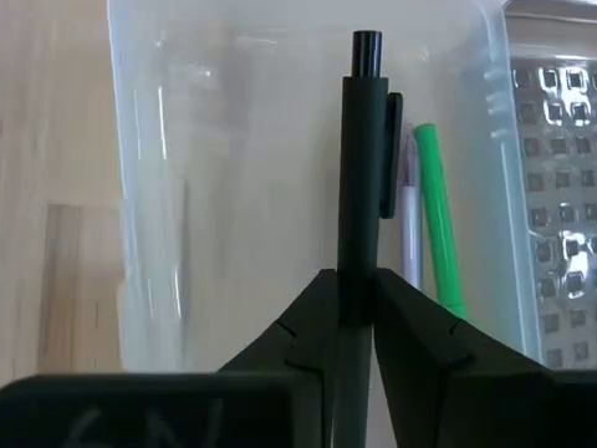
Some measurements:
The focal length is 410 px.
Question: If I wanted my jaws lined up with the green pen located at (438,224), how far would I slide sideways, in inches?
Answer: 1.4 inches right

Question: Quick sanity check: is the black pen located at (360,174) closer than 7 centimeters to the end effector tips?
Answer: yep

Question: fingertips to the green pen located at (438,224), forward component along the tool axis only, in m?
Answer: 0.059 meters

